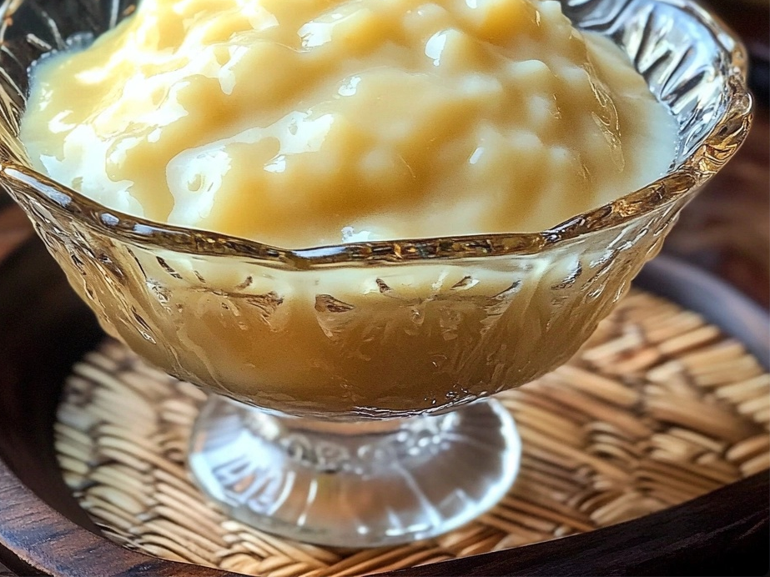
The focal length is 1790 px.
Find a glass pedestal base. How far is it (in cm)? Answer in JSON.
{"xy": [355, 471], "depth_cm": 29.7}
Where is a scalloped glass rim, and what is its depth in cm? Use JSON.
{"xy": [359, 251], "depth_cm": 23.5}
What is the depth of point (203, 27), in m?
0.27
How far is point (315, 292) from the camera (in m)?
0.24
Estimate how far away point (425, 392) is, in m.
0.26
